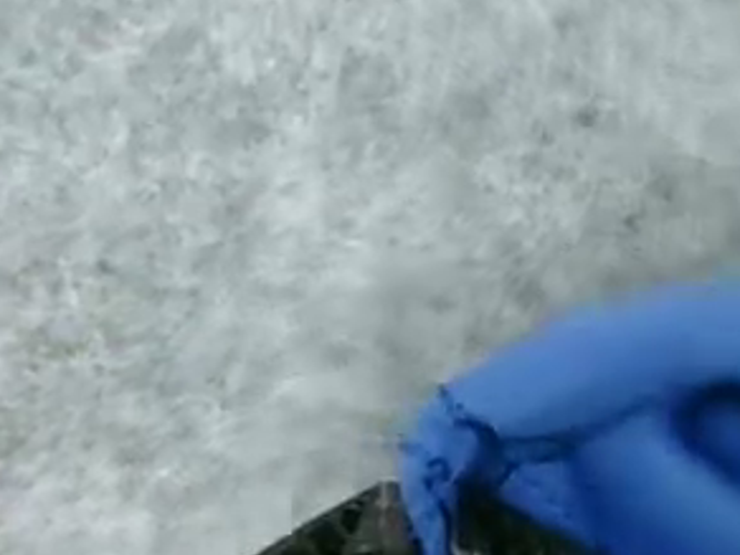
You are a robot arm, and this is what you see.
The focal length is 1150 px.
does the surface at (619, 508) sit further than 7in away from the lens No.
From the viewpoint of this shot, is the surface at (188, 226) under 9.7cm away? No.
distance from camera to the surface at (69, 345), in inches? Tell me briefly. The range from the camera to the surface at (69, 345) is 5.0in.
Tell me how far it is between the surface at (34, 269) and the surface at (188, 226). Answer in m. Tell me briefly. distance from the surface at (34, 269) to the surface at (188, 226) is roughly 0.017m
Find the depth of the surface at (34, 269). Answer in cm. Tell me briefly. The range from the camera to the surface at (34, 269) is 12.6cm.
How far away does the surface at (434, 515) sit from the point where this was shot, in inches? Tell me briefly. The surface at (434, 515) sits 4.7in from the camera.
